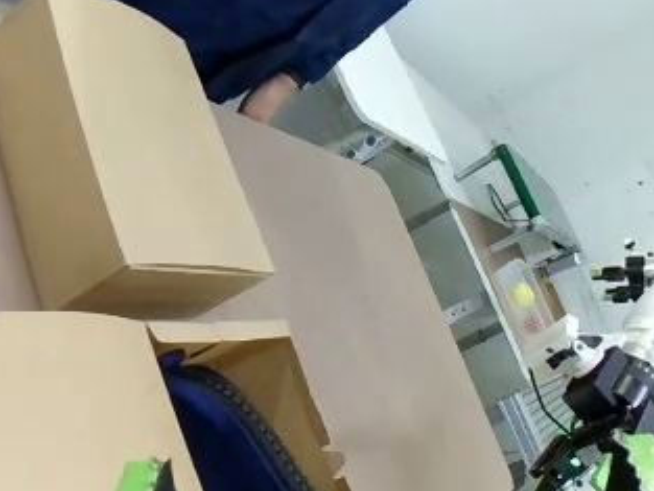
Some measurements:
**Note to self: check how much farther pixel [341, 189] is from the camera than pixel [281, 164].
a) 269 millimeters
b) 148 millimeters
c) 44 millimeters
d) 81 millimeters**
b)

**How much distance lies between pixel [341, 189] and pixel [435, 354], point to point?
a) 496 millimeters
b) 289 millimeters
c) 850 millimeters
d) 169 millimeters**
b)

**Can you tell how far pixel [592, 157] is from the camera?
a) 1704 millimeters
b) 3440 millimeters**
b)

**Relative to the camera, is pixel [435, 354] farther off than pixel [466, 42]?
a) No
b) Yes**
a)

